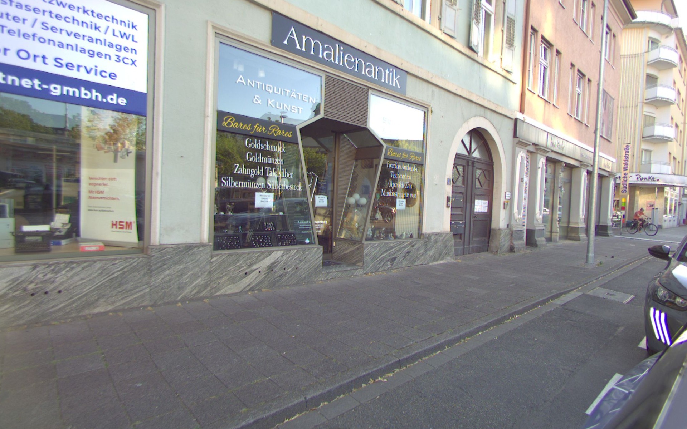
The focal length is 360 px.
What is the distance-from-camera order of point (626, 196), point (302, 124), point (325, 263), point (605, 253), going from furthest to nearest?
1. point (626, 196)
2. point (605, 253)
3. point (325, 263)
4. point (302, 124)

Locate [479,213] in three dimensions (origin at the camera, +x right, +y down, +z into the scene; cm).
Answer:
(388, 7, 980)

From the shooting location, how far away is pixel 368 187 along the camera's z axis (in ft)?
33.0

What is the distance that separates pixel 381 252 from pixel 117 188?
433 cm

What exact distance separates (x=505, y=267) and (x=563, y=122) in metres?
8.16

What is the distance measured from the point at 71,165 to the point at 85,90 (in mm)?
771

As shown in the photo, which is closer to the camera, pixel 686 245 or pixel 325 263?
pixel 686 245

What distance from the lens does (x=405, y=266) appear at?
7.17 metres

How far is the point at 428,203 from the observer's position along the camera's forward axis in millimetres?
7735

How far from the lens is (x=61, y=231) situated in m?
4.26

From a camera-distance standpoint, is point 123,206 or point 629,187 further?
point 629,187

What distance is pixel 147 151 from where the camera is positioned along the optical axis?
403cm

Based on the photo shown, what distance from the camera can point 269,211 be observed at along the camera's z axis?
19.0ft

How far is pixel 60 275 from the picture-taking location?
3525 mm

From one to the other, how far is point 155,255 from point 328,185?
3.58 m

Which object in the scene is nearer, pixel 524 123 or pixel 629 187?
pixel 524 123

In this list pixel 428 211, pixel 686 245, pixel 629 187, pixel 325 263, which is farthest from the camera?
pixel 629 187

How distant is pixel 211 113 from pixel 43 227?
7.13ft

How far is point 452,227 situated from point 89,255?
7412 millimetres

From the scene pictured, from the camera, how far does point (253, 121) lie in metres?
4.88

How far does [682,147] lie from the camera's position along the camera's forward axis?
3576cm

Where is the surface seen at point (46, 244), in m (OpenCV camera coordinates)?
(-3.01, 0.34, 3.66)

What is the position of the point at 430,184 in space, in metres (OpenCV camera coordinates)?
(2.01, -0.55, 7.77)
